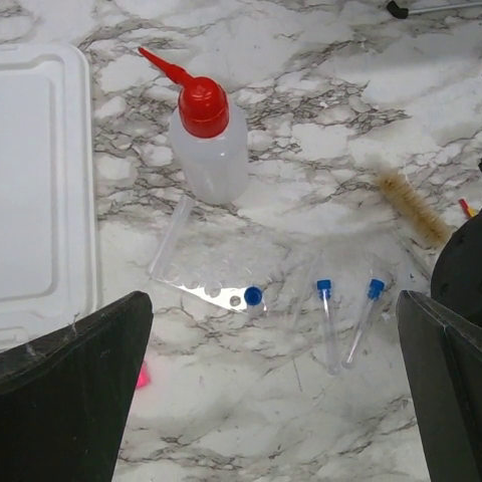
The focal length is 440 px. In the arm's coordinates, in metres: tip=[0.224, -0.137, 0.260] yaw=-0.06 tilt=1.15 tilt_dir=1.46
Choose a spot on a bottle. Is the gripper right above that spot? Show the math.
Bottle: pixel (209, 133)
Spot straight below the gripper: (259, 342)
Offset right in the image ≈ -0.039 m
Offset up in the image ≈ 0.135 m
Image right, in the arm's axes = (cos(yaw), sin(yaw)) = (cos(-0.06), sin(-0.06)) = (0.998, -0.060)
Image up, in the arm's axes = (-sin(yaw), cos(yaw)) = (0.060, 0.998)
Move = offset right · image right + offset up · image up = -0.039 · (0.998, -0.060) + 0.135 · (0.060, 0.998) = (-0.031, 0.137) m
Goal = tip + move = (0.224, -0.137) + (-0.031, 0.137) = (0.193, 0.000) m
Length of the move = √((-0.031)² + 0.137²) = 0.140 m
Lined up (within 0.02 m)? 0.140 ≥ 0.02, so no
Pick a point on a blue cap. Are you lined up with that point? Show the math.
Blue cap: pixel (253, 295)
Spot straight below the gripper: (259, 342)
Offset right in the image ≈ -0.006 m
Offset up in the image ≈ 0.042 m
Image right, in the arm's axes = (cos(yaw), sin(yaw)) = (cos(-0.06), sin(-0.06)) = (0.998, -0.060)
Image up, in the arm's axes = (-sin(yaw), cos(yaw)) = (0.060, 0.998)
Move = offset right · image right + offset up · image up = -0.006 · (0.998, -0.060) + 0.042 · (0.060, 0.998) = (-0.003, 0.042) m
Goal = tip + move = (0.224, -0.137) + (-0.003, 0.042) = (0.221, -0.095) m
Length of the move = √((-0.003)² + 0.042²) = 0.042 m
Lined up (within 0.02 m)? 0.042 ≥ 0.02, so no
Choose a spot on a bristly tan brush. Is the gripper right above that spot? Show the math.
Bristly tan brush: pixel (407, 201)
Spot straight below the gripper: (259, 342)
Offset right in the image ≈ 0.137 m
Offset up in the image ≈ 0.128 m
Image right, in the arm's axes = (cos(yaw), sin(yaw)) = (cos(-0.06), sin(-0.06)) = (0.998, -0.060)
Image up, in the arm's axes = (-sin(yaw), cos(yaw)) = (0.060, 0.998)
Move = offset right · image right + offset up · image up = 0.137 · (0.998, -0.060) + 0.128 · (0.060, 0.998) = (0.144, 0.120) m
Goal = tip + move = (0.224, -0.137) + (0.144, 0.120) = (0.368, -0.017) m
Length of the move = √(0.144² + 0.120²) = 0.187 m
Lined up (within 0.02 m)? 0.187 ≥ 0.02, so no
